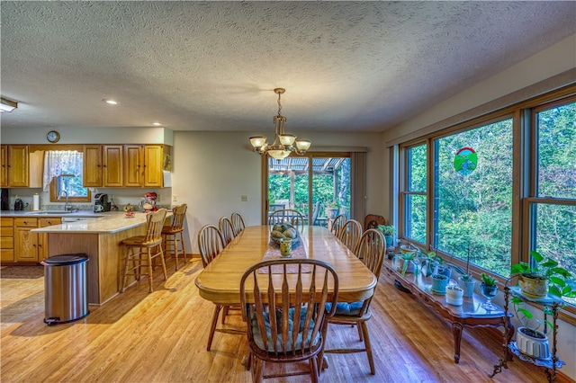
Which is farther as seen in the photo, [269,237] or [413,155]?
[413,155]

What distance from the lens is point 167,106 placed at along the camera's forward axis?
3.27 metres

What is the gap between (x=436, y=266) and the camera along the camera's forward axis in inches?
108

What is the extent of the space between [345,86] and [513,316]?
8.01 ft

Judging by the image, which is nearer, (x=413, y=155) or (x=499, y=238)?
(x=499, y=238)

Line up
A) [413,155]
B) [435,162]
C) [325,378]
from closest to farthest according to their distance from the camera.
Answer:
[325,378] → [435,162] → [413,155]

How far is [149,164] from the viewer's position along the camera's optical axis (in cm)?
448

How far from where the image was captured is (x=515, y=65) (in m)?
2.13

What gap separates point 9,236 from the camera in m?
4.15

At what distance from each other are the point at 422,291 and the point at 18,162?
20.9 feet

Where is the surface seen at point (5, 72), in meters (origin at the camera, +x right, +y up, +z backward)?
(-2.41, 1.02, -2.27)

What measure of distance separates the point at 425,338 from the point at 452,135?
2.24 m

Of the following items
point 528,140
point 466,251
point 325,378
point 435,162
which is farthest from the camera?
point 435,162

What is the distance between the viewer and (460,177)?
3002 millimetres

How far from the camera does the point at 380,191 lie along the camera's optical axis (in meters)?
4.93

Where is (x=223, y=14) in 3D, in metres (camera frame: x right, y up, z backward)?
(-0.37, 1.01, -1.51)

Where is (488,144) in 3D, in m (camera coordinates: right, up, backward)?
(1.98, 0.47, -2.64)

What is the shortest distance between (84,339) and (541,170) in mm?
4026

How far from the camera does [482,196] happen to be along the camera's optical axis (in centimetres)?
268

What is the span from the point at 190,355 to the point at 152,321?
30.2 inches

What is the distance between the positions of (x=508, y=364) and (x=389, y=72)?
2460 mm

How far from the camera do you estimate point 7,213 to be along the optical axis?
428 centimetres
